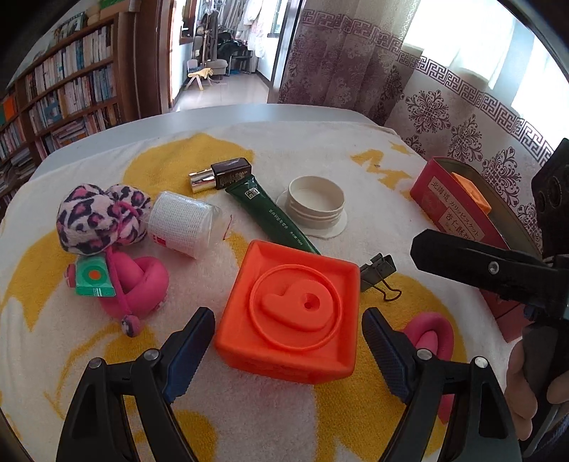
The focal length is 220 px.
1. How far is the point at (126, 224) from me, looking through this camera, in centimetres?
11.0
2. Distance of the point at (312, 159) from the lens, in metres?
0.250
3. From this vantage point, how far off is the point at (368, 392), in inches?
4.2
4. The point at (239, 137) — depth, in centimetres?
26.2
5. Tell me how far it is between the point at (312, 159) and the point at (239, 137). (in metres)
0.103
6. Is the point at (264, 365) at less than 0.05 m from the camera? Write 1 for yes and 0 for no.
0
